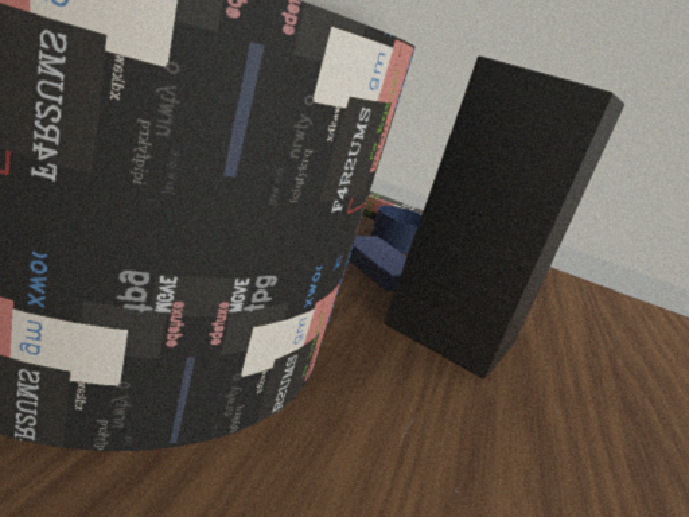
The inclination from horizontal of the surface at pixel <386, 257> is 0°.
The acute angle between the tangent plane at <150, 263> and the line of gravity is 0°.
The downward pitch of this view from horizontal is 21°.
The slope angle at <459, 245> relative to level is 90°.
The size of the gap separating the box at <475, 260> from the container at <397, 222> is 7.8 cm.
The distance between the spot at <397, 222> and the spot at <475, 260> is 15.0 cm.
